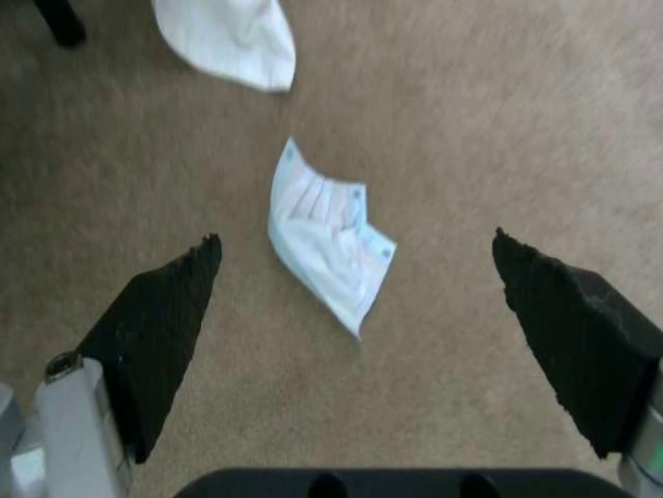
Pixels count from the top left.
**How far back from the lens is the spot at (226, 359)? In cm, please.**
The camera sees the spot at (226, 359) at a depth of 25.8 cm.

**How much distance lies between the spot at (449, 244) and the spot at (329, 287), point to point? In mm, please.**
The distance from the spot at (449, 244) to the spot at (329, 287) is 121 mm.

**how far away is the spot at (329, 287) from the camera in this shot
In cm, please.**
The spot at (329, 287) sits 27.2 cm from the camera.

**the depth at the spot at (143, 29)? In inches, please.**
The camera is separated from the spot at (143, 29) by 12.4 in.

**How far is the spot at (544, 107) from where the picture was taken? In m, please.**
The z-distance from the camera to the spot at (544, 107) is 0.370 m.

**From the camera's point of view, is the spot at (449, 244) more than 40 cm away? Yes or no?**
no

